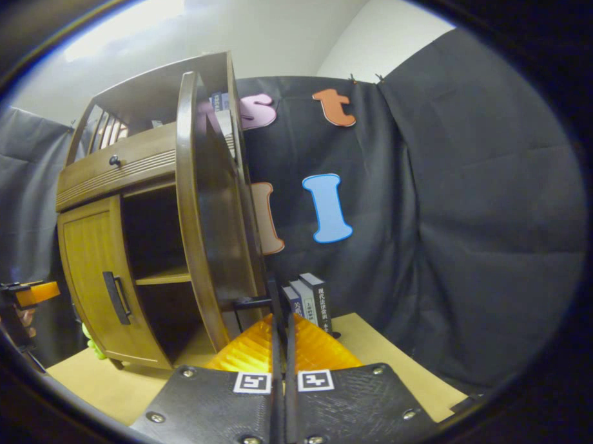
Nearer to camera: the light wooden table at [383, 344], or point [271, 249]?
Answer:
the light wooden table at [383, 344]
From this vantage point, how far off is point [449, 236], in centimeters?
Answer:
~66.2 centimetres
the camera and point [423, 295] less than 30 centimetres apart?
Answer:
no
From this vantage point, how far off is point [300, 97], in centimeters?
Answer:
~85.3 centimetres
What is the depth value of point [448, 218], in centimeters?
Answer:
~66.1 centimetres
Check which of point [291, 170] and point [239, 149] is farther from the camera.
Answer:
point [291, 170]
